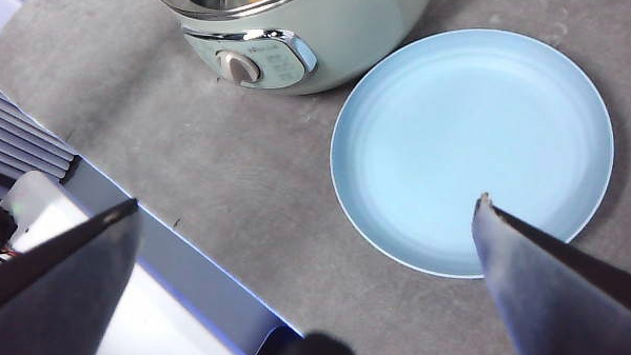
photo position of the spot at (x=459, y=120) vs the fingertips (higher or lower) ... Higher.
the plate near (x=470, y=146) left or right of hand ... Right.
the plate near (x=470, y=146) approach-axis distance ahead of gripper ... 22.1 cm.
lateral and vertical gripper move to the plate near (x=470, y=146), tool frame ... 12.5 cm right / 8.1 cm down.
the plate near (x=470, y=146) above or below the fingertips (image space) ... Above.
